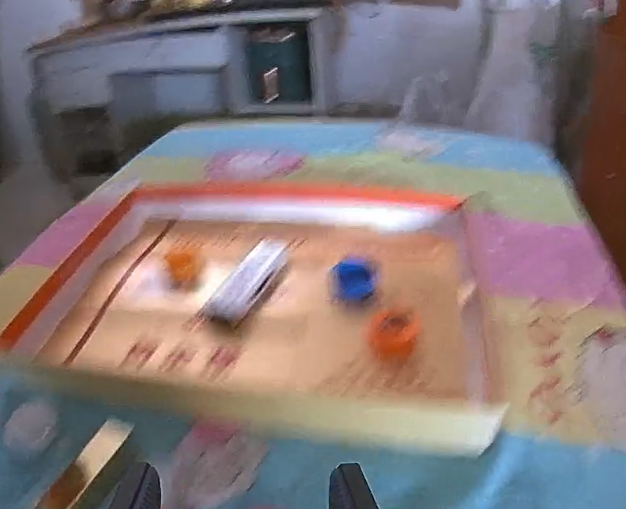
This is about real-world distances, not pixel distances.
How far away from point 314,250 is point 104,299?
0.541ft

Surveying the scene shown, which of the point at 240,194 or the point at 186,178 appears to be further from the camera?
the point at 186,178

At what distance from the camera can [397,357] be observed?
0.953ft

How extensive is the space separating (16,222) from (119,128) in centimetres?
66.6

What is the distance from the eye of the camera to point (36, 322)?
30.7 cm

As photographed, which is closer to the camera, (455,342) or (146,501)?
(146,501)

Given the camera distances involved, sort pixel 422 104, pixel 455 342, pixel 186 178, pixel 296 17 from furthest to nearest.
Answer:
pixel 296 17 → pixel 422 104 → pixel 186 178 → pixel 455 342

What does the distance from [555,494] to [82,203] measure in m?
0.52

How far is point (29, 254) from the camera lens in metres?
0.42

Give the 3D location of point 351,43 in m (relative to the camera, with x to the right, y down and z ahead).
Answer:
(0.180, -0.889, 1.967)

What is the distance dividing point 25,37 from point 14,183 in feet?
2.77

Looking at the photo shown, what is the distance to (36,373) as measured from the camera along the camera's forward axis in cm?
26.2

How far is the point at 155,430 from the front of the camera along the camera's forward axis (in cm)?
24.9

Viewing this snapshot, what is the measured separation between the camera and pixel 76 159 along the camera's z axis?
208.3 centimetres

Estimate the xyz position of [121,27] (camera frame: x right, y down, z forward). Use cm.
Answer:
(-67.4, -88.3, 164.5)

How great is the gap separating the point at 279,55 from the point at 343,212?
4.918 ft

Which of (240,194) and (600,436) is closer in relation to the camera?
(600,436)

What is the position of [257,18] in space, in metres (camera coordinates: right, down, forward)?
(-0.162, -0.808, 1.557)

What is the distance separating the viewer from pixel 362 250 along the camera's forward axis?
1.282 feet

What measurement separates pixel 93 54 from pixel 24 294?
171.0 cm

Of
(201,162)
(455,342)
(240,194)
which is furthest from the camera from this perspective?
(201,162)

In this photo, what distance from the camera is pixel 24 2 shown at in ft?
6.97

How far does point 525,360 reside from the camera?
0.29m
